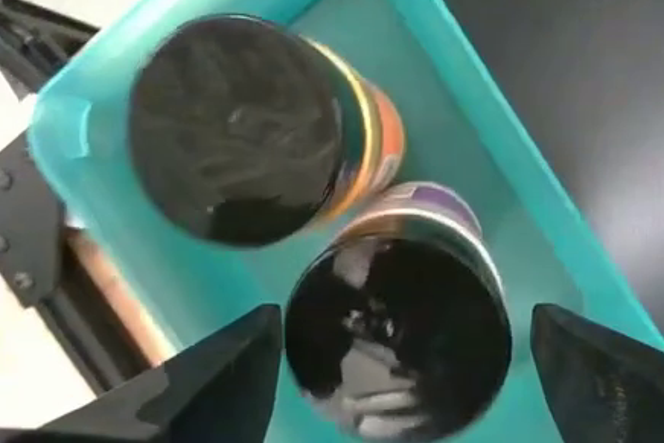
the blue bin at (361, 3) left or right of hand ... left
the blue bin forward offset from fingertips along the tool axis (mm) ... 114
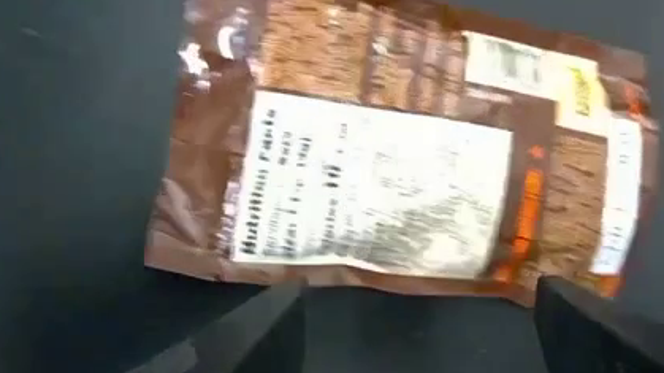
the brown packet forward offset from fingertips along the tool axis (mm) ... 23
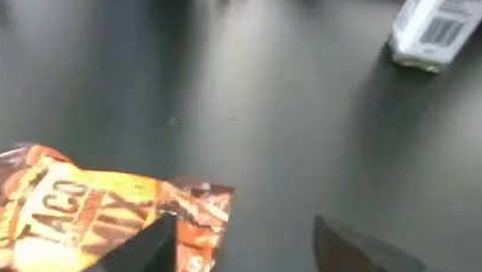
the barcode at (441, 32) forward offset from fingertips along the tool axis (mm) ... 194
